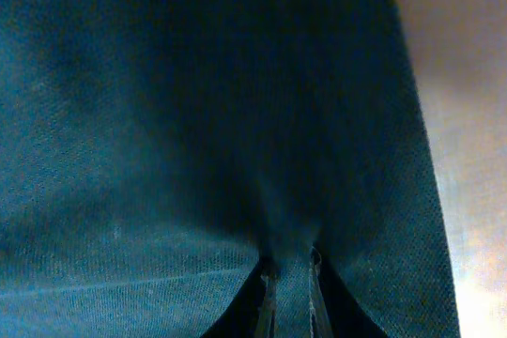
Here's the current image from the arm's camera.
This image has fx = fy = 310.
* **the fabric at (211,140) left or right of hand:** left
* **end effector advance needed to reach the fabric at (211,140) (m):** 0.01
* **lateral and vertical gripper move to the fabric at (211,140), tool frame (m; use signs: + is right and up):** (-0.02, 0.04)
